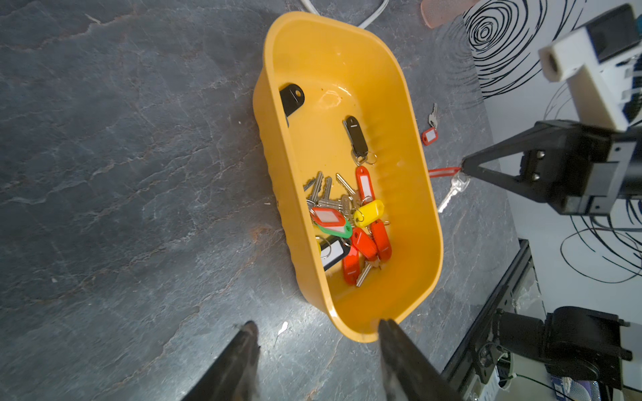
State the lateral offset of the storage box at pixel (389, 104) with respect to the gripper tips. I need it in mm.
79 to the right

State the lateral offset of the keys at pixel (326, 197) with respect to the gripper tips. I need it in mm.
9 to the right

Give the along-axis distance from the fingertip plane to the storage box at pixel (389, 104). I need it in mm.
211

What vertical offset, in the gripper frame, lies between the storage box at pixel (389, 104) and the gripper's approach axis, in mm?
67 up

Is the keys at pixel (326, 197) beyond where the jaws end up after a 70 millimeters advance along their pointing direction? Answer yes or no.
yes

